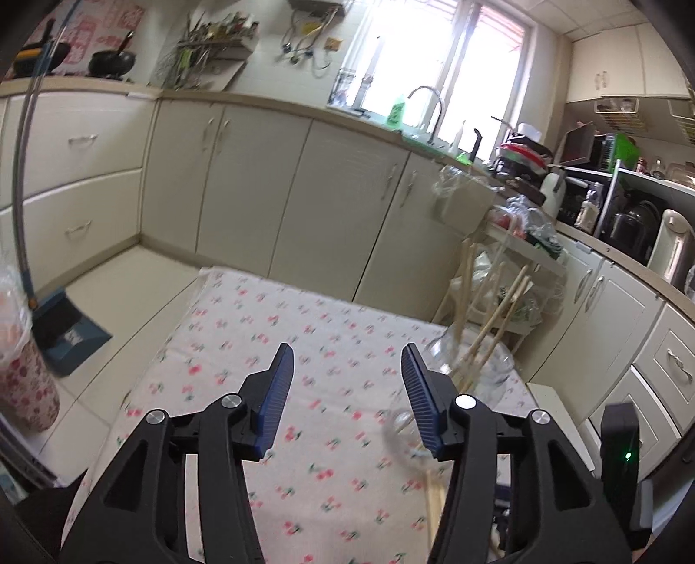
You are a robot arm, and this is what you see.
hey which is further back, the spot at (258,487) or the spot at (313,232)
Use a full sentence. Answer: Of the spot at (258,487) and the spot at (313,232), the camera is farther from the spot at (313,232).
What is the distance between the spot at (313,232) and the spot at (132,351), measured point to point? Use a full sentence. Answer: As the crow flies, the spot at (313,232) to the spot at (132,351) is 788 millimetres.
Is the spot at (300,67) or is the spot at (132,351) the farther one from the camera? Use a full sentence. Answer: For the spot at (300,67) versus the spot at (132,351), the deeper object is the spot at (300,67).
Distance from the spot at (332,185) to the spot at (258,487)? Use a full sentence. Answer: The distance separating the spot at (258,487) and the spot at (332,185) is roughly 947 millimetres.
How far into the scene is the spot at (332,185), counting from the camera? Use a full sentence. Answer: The spot at (332,185) is at a depth of 945 millimetres.
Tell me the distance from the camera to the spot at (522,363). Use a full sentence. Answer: From the viewpoint of this photo, the spot at (522,363) is 932 millimetres away.
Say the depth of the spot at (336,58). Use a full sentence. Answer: The distance from the camera to the spot at (336,58) is 1133 millimetres.
